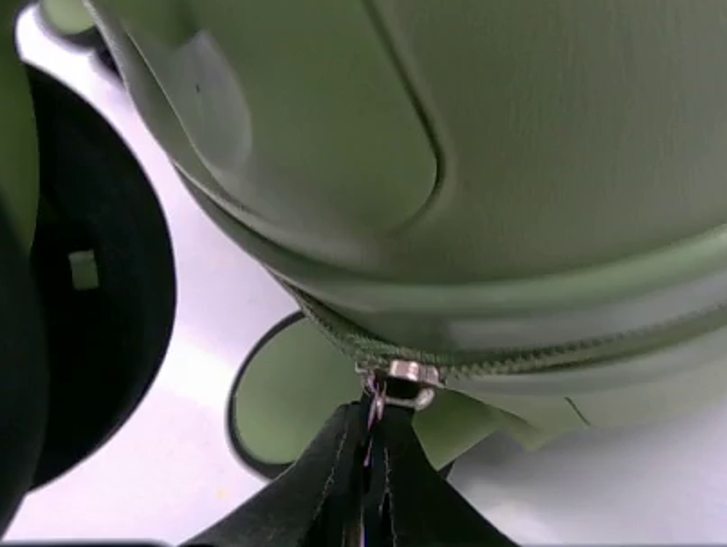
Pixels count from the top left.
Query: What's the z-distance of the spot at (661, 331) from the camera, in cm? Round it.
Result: 11 cm.
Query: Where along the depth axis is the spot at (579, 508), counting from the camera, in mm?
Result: 202 mm.
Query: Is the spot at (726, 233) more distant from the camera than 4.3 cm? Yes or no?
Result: Yes.
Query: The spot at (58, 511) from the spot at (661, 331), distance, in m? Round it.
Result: 0.26 m.
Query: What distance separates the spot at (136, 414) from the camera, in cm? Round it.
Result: 29 cm.
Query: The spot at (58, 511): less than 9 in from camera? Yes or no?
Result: No.
